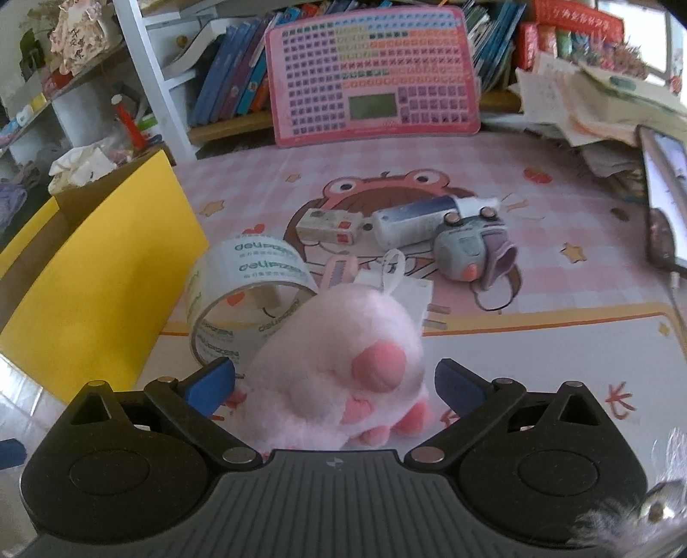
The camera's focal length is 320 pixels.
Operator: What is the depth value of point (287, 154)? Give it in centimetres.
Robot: 45.3
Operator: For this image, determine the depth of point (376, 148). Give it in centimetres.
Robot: 41.1
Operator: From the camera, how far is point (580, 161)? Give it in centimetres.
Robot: 32.0
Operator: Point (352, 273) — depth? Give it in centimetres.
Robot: 23.6
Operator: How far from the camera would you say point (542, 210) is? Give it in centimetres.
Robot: 26.7
